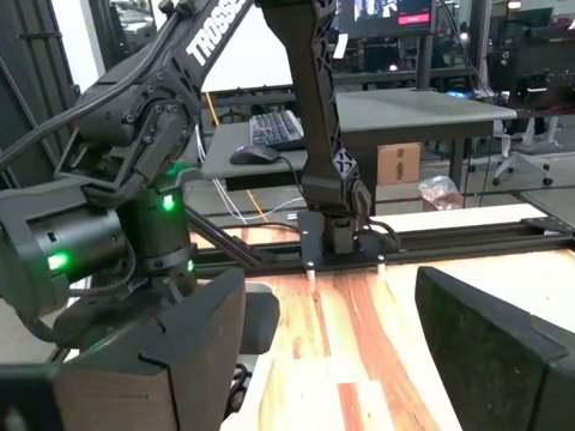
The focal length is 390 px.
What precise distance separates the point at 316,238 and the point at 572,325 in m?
0.36

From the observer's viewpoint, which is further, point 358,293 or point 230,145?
point 230,145

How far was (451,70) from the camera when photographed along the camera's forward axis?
131.85 inches

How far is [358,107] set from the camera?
1165 millimetres

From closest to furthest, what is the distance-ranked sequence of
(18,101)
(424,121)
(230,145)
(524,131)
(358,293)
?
(358,293)
(424,121)
(230,145)
(18,101)
(524,131)

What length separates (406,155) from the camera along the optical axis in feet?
10.66

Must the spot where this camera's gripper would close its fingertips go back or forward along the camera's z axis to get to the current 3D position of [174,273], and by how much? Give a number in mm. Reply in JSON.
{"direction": "forward", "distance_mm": 174}

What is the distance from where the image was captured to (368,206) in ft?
1.93

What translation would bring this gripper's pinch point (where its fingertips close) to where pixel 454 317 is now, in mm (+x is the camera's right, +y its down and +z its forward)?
(22, 4, -27)

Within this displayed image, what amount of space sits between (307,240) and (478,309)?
57.4 cm

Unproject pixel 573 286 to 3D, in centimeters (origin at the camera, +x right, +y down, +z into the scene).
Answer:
(38.5, 9.6, 50.5)

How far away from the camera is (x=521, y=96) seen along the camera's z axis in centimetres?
202.5

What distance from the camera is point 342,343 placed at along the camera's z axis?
1.478 feet

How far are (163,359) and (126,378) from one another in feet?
0.04

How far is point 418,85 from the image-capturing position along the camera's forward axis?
1411 millimetres

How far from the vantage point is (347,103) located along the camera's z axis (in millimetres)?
1244

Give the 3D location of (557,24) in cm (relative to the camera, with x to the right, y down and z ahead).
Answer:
(141.0, -99.8, 195.3)

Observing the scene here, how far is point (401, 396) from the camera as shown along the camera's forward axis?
1.231 feet

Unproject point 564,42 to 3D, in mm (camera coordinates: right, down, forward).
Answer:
(1423, -888, 1919)

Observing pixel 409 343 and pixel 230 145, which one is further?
pixel 230 145

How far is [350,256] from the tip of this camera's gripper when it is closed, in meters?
0.49

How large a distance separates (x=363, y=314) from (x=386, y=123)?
588 mm

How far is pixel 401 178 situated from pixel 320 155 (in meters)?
2.97

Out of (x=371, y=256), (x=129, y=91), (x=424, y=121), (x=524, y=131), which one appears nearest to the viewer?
(x=129, y=91)

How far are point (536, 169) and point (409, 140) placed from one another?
3222mm

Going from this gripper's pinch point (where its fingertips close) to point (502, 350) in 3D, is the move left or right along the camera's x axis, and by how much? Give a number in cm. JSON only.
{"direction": "right", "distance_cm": 2.4}

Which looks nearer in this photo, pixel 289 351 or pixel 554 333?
pixel 554 333
